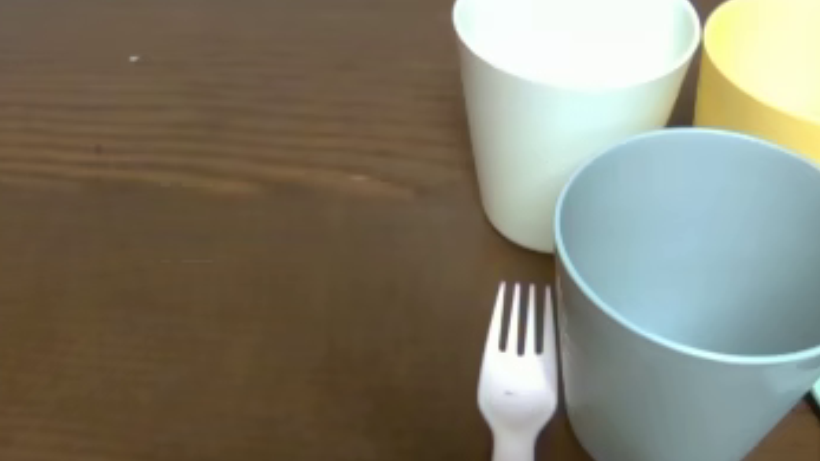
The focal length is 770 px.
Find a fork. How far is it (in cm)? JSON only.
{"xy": [516, 379], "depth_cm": 24.9}
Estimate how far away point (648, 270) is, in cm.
23.1
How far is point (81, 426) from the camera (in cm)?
24.5
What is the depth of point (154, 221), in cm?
30.4
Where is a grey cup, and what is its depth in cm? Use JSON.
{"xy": [721, 247], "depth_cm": 21.9}
